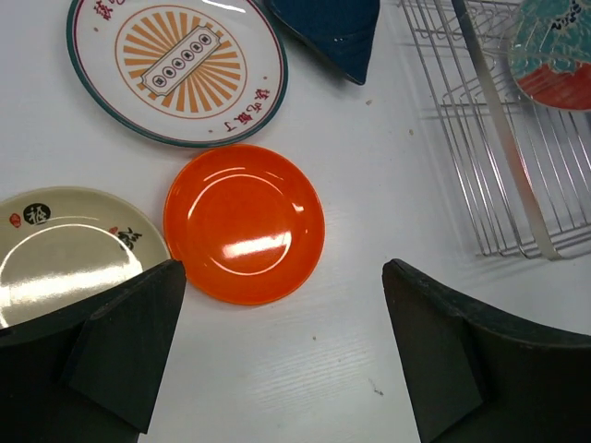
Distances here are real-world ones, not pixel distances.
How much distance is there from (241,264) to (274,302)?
4.8cm

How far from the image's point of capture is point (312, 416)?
328 millimetres

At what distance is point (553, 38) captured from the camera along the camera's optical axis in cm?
49.4

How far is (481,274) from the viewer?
17.47 inches

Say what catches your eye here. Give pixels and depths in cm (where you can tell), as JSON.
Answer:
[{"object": "sunburst plate", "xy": [175, 69], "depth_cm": 34.7}, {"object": "cream plate", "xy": [66, 254], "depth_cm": 27.9}, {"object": "rack", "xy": [517, 185]}, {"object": "orange plate", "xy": [245, 221], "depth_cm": 33.7}]

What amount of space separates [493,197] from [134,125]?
1.447 ft

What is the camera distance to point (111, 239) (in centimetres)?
29.3

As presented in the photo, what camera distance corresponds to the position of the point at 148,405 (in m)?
0.115

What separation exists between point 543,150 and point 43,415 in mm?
656

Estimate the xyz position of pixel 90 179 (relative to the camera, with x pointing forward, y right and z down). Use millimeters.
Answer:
(300, -174, -40)

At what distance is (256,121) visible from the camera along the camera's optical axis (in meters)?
0.354

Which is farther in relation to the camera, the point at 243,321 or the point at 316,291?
the point at 316,291

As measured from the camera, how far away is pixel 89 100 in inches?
12.36

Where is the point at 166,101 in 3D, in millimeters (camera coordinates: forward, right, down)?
(337, -123, -118)

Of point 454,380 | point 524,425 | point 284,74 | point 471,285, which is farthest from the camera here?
point 471,285

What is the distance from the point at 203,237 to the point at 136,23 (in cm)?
21.6

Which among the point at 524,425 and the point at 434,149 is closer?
the point at 524,425

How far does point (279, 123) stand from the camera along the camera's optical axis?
15.02 inches
